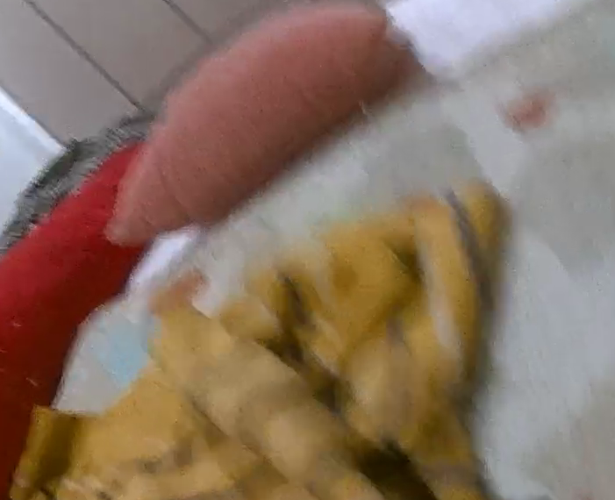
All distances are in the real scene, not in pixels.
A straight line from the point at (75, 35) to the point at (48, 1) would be 22 centimetres long.
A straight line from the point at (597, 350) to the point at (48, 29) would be 254 centimetres long.
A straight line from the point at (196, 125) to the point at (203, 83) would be 6 centimetres long.
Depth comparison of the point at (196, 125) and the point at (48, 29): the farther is the point at (48, 29).
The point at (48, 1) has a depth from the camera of 202 centimetres.
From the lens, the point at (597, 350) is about 17 centimetres away.
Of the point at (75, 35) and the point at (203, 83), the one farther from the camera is the point at (75, 35).
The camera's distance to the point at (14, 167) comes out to 214 centimetres.
